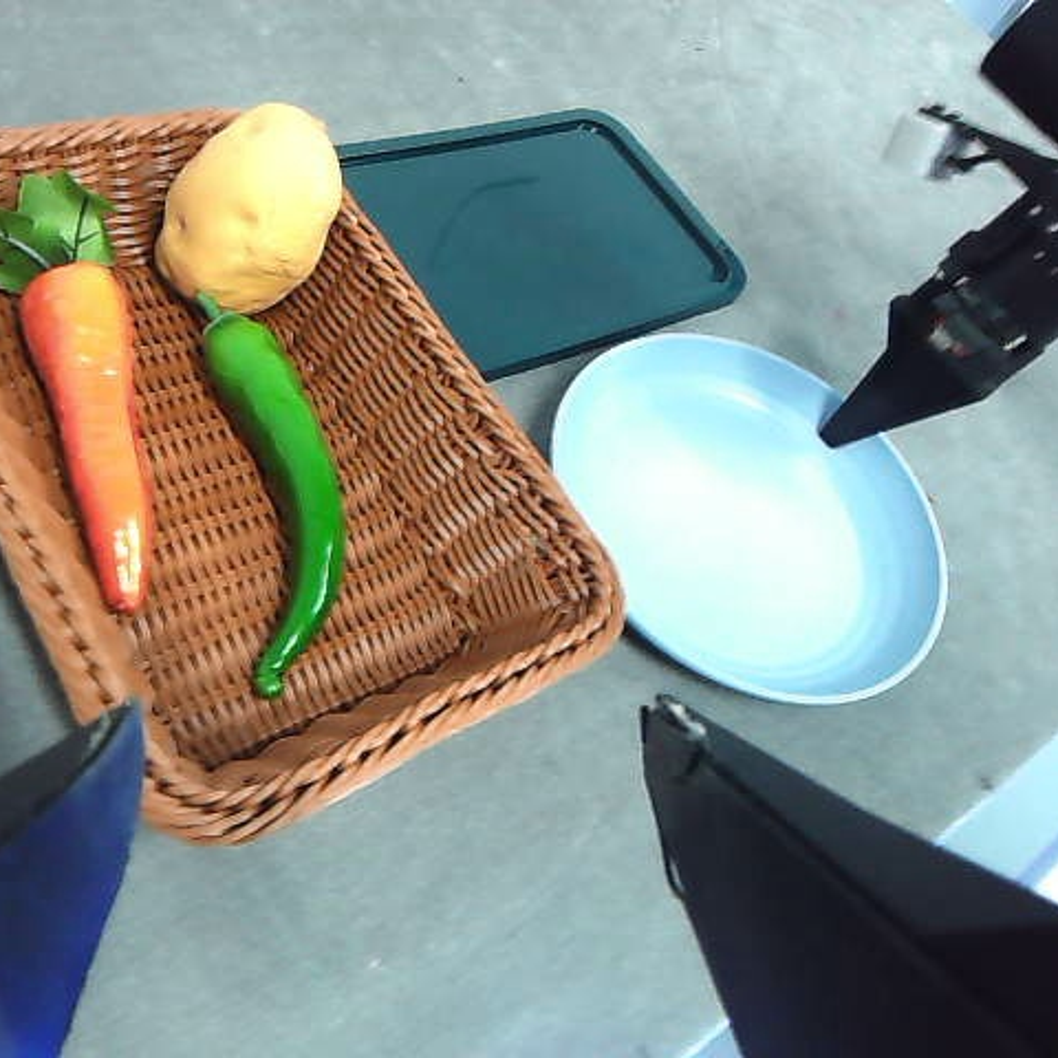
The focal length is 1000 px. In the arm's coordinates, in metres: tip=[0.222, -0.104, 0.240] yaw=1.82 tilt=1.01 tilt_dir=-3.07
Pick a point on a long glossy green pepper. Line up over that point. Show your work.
Long glossy green pepper: at (294, 455)
Where the gripper would land: below the image
Offset right in the image: about 0.006 m
Offset up in the image: about 0.202 m
Image right, in the arm's axes = (cos(yaw), sin(yaw)) = (cos(1.82), sin(1.82)) = (-0.247, 0.969)
Image up, in the arm's axes = (-sin(yaw), cos(yaw)) = (-0.969, -0.247)
Move = offset right * image right + offset up * image up = 0.006 * (-0.247, 0.969) + 0.202 * (-0.969, -0.247) = (-0.197, -0.044) m
New position = tip + move = (0.222, -0.104) + (-0.197, -0.044) = (0.025, -0.148) m
Distance to move = sqrt((-0.197)^2 + (-0.044)^2) = 0.202 m
Lined up already (within 0.02 m)? 0.202 >= 0.02, so no
